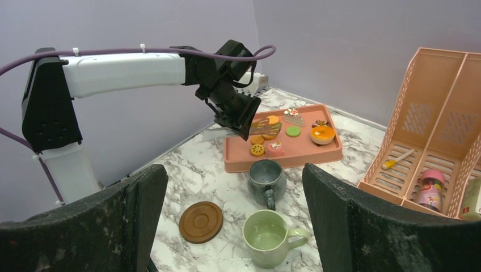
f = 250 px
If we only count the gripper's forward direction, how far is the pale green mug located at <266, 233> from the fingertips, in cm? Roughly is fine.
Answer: I'd say 10 centimetres.
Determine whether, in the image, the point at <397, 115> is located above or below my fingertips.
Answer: In the image, the point at <397, 115> is above the fingertips.
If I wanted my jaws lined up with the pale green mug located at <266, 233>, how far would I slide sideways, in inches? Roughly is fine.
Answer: Probably 2 inches to the right.
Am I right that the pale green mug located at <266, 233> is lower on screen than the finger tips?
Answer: Yes.
